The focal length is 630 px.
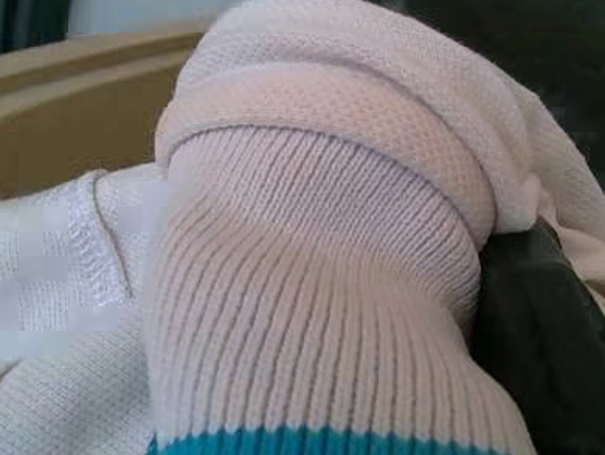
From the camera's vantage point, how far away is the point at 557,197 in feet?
0.35

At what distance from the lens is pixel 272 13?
0.07m

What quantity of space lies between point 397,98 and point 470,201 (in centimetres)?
1.4

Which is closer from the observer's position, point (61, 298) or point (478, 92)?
point (478, 92)

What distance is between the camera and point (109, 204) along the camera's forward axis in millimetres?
106

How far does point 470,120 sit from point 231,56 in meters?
0.03

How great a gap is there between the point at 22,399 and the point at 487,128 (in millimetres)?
65

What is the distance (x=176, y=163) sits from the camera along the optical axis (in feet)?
0.24

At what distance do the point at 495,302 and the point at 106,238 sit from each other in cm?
6.3

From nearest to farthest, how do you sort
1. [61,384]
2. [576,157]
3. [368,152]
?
[368,152]
[61,384]
[576,157]

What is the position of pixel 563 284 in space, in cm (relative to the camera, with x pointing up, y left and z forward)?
(-0.6, -2.8, 6.6)

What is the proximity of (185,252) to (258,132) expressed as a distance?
0.01 meters

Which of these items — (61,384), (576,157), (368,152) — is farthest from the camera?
(576,157)

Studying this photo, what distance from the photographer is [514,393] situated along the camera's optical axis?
2.39 inches

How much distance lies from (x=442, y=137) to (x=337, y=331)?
0.082ft

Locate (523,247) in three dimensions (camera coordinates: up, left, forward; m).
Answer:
(-0.002, -0.026, 0.073)

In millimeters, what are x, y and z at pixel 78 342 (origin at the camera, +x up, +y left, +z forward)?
(-16, 31, 92)

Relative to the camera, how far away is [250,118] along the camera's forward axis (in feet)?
0.22

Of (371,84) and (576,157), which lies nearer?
(371,84)

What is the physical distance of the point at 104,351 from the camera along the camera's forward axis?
0.09 meters

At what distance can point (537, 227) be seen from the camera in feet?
0.26

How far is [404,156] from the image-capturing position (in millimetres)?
64

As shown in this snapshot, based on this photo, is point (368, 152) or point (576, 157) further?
point (576, 157)
